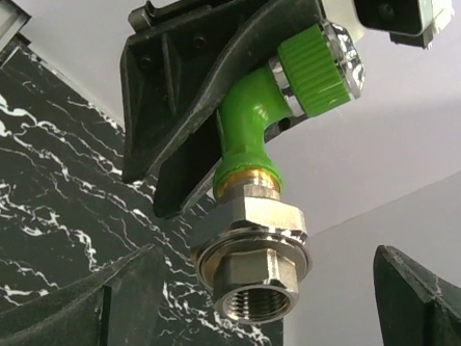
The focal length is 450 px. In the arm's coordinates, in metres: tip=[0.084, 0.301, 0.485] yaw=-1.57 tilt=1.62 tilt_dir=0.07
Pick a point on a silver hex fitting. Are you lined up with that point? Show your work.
Silver hex fitting: at (250, 234)
Going straight down, the gripper lands at: (265, 253)
Gap right in the image ~ -0.012 m
Gap up in the image ~ -0.002 m
Image right, in the arm's axes = (cos(yaw), sin(yaw)) = (cos(-1.57), sin(-1.57)) = (0.001, -1.000)
Image up, in the arm's axes = (-sin(yaw), cos(yaw)) = (1.000, 0.001)
Move = gap right * image right + gap up * image up = -0.012 * (0.001, -1.000) + (-0.002) * (1.000, 0.001) = (-0.002, 0.012) m
New position = tip + move = (0.084, 0.301) + (-0.002, 0.012) = (0.082, 0.313) m
Distance to move = sqrt((-0.002)**2 + 0.012**2) = 0.012 m
Lined up (within 0.02 m)? 0.012 < 0.02, so yes
